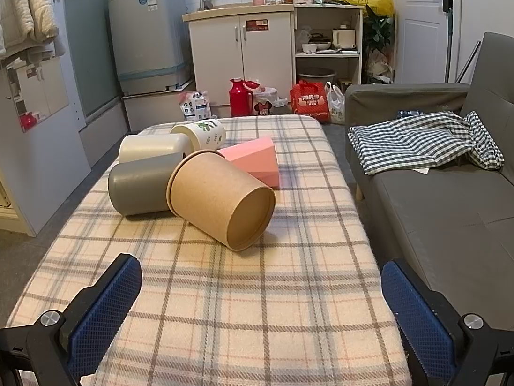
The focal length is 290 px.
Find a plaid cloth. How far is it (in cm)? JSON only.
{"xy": [266, 355], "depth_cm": 19.5}
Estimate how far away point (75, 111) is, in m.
1.41
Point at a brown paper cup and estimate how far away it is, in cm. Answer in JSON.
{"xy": [209, 192], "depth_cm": 27.4}
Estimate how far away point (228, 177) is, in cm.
28.2
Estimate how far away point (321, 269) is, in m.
0.27
